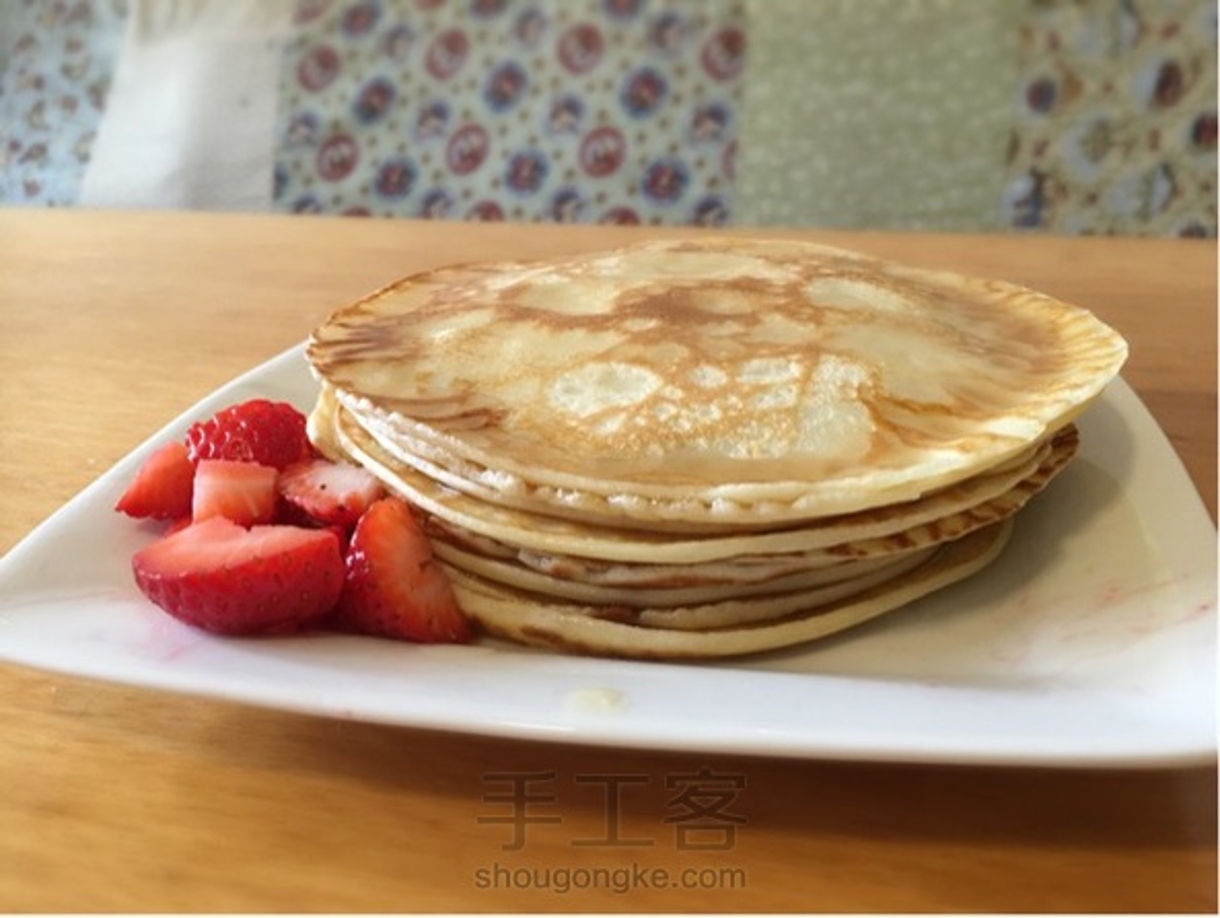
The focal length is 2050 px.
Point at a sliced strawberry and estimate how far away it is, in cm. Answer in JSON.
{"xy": [243, 577], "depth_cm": 33.3}
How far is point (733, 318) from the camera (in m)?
0.388
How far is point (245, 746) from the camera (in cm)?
33.3
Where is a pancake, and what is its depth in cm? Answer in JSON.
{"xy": [716, 375], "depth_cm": 36.2}
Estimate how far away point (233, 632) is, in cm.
33.4
